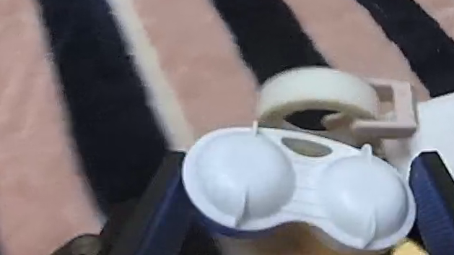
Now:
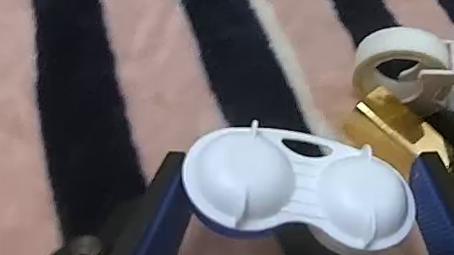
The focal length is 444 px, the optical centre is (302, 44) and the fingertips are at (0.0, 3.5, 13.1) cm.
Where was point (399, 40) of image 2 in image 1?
[310, 85]
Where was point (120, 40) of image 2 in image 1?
out of view
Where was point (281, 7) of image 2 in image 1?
[167, 49]
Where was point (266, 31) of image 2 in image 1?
[146, 83]
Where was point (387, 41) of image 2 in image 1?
[295, 87]
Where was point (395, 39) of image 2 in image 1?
[305, 84]
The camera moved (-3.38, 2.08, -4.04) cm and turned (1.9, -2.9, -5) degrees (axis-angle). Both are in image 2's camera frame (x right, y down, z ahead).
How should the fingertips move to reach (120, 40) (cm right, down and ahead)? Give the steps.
In image 1: out of view, so can't triangulate
Depth ≈ 17.2 cm
Right of the camera ≈ -7.5 cm
Down from the camera ≈ -0.2 cm
From the fingertips = (right, down, depth) - fingertips = (-7.5, -0.2, 17.2) - (0.0, 3.5, 13.1) = (-7.5, -3.7, 4.1) cm
Would closing now pinch that exact spot? no
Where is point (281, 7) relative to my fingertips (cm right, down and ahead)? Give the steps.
In image 1: (167, 49)
Lens distortion: small
Without the rotation = (167, 49) rotated by (-1.9, 2.9, 5) degrees = (191, 53)
Parallax in x = 191 - 281 = -90 px
Pixels from centre = 191 - 302 = -111 px
Depth = (focal length × move right - pixels from centre × move ahead) / parallax = (444 × (-3.38) - (-111) × (-4.04)) / (-90) = (-1500.72 - 448.44) / (-90) = -1949.16 / (-90) = 21.7 cm
Right of the camera = (x - centre x) × depth / focal length = (281 - 302) × 21.7 / 444 = -1.0 cm
Down from the camera = (y - centre y) × depth / focal length = (7 - 44) × 21.7 / 444 = -1.8 cm
From the fingertips = (right, down, depth) - fingertips = (-1.0, -1.8, 21.7) - (0.0, 3.5, 13.1) = (-1.0, -5.3, 8.6) cm
Would closing now pinch that exact spot? no
